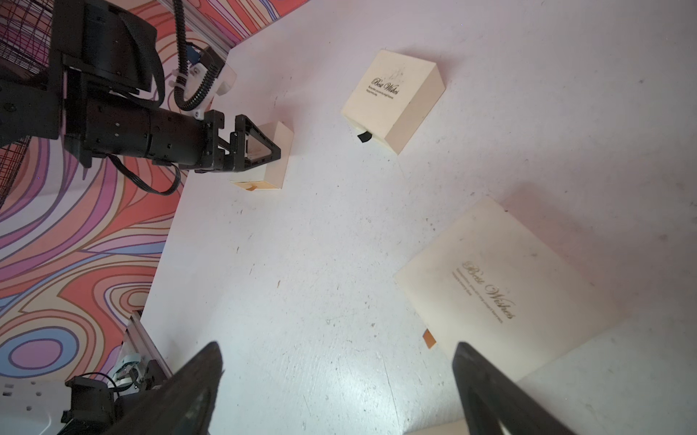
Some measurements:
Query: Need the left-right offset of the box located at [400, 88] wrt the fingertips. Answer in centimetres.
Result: right 6.4 centimetres
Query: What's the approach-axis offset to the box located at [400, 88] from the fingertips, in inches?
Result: 8.6 inches
